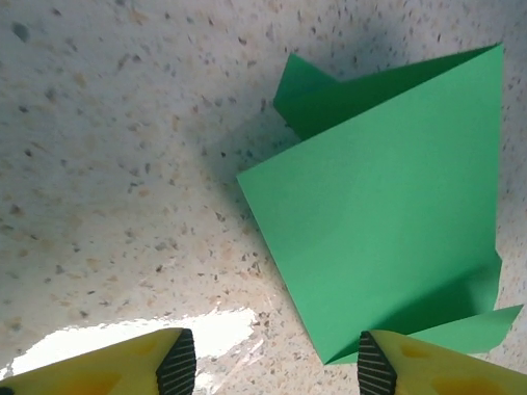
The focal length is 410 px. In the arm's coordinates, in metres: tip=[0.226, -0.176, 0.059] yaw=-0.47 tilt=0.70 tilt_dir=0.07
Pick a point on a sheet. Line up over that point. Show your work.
Sheet: pixel (396, 231)
Spot straight below the gripper: (188, 286)
Error right in the picture ~ 0.073 m
Error up in the picture ~ 0.013 m
Picture right, in the arm's axes = (cos(yaw), sin(yaw)) = (cos(-0.47), sin(-0.47)) = (0.892, -0.453)
Picture up, in the arm's axes = (-sin(yaw), cos(yaw)) = (0.453, 0.892)
Move = error right * picture right + error up * picture up = 0.073 * (0.892, -0.453) + 0.013 * (0.453, 0.892) = (0.071, -0.021) m
Target = tip + move = (0.226, -0.176) + (0.071, -0.021) = (0.297, -0.197) m
Length of the move = sqrt(0.071**2 + (-0.021)**2) = 0.074 m
Lined up before the move (within 0.02 m)? 0.074 >= 0.02, so no
